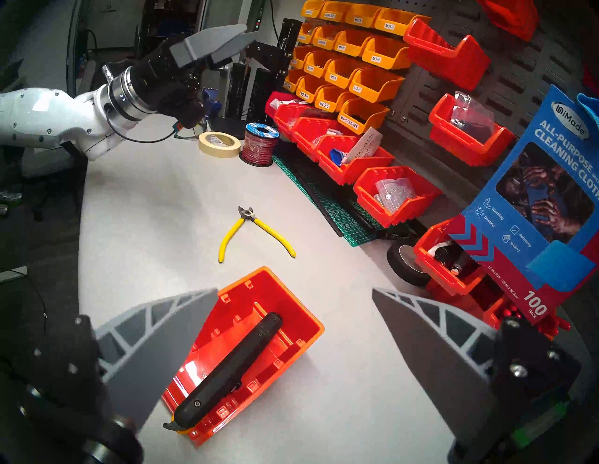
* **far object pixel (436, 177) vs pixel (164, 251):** Pixel (436, 177)
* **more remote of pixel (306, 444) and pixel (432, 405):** Pixel (432, 405)
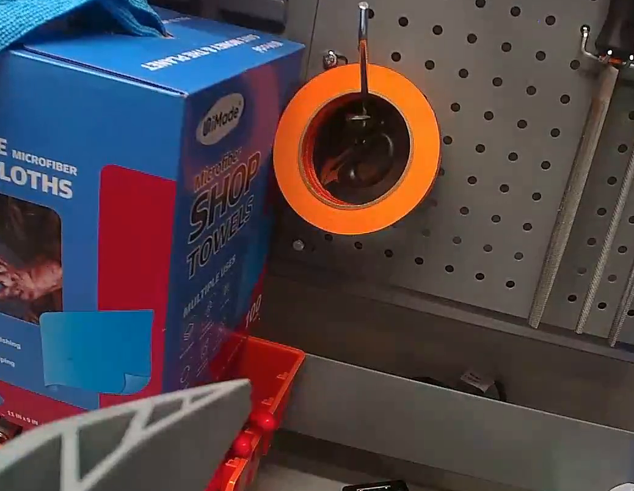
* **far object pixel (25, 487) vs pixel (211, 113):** Pixel (211, 113)
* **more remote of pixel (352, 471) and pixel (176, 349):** Pixel (352, 471)
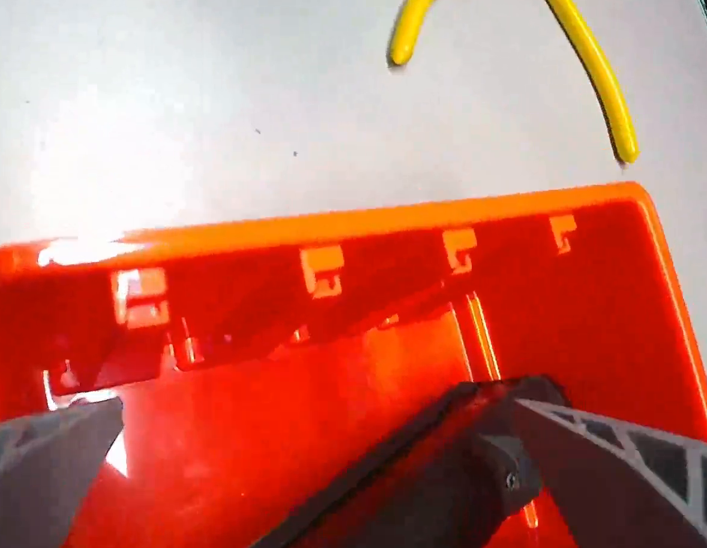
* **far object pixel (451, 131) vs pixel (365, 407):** Pixel (451, 131)
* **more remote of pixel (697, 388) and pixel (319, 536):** Pixel (697, 388)
